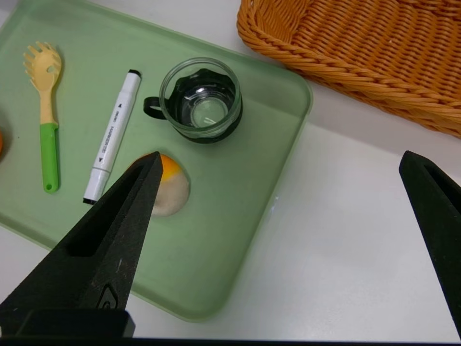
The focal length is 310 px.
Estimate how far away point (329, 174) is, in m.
0.32
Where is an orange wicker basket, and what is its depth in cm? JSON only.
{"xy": [448, 61], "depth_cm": 32.2}
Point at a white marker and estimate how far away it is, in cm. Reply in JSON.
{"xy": [110, 142], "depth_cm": 32.4}
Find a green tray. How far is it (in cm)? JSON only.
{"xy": [108, 43], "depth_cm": 37.1}
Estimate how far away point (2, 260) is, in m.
0.32
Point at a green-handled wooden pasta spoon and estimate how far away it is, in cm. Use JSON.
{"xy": [42, 61], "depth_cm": 36.3}
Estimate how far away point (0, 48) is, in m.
0.38
